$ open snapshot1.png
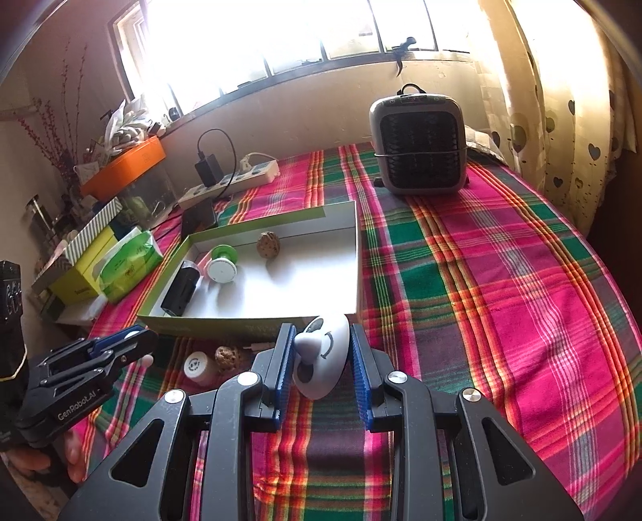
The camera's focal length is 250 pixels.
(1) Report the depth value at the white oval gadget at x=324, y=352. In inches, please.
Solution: 4.1 in
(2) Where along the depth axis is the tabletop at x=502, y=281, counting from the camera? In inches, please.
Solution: 7.0 in
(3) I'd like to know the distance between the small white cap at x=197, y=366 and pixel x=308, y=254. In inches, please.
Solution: 6.4 in
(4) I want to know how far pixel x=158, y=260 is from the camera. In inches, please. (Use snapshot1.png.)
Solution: 14.1 in
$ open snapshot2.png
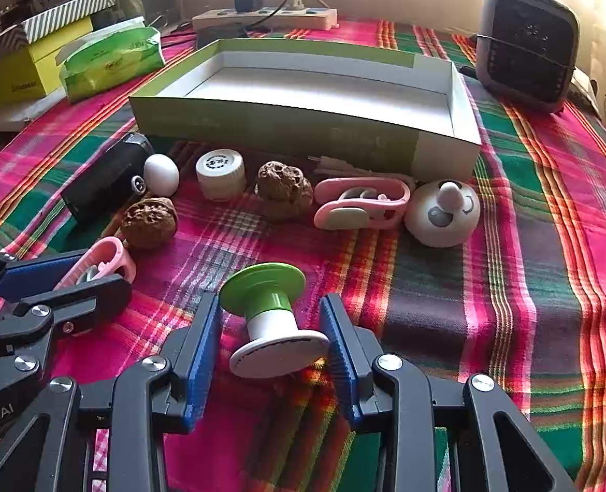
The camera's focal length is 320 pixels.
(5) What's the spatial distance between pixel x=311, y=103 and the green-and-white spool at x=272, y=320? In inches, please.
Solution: 7.8 in
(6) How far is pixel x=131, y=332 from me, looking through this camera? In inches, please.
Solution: 4.8 in
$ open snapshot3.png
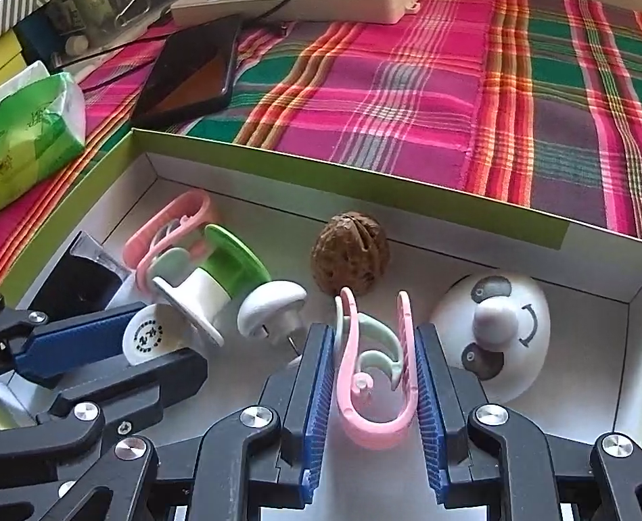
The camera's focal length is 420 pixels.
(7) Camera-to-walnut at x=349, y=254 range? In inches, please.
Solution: 5.2 in
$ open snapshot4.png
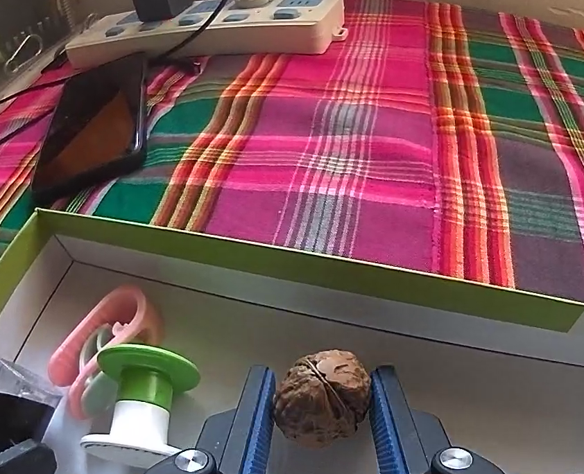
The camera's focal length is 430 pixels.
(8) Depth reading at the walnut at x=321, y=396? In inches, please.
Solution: 4.0 in
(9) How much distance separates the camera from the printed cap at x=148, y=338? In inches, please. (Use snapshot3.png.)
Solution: 5.4 in
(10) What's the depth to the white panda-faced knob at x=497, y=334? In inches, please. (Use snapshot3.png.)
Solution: 4.3 in
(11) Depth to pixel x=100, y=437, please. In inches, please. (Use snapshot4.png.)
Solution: 3.8 in
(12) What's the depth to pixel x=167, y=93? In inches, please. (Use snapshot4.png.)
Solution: 10.9 in
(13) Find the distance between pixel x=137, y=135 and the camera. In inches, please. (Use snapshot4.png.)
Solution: 9.0 in
